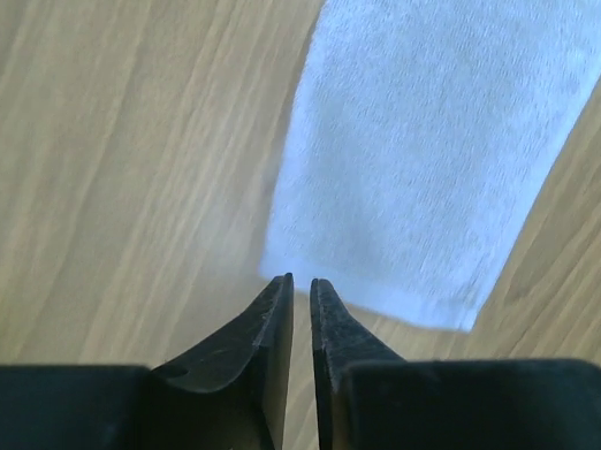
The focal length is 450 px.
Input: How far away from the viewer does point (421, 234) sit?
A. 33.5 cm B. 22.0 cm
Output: B. 22.0 cm
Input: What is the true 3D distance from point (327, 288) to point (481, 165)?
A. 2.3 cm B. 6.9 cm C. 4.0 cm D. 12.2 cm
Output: D. 12.2 cm
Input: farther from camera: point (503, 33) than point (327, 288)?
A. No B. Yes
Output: B. Yes
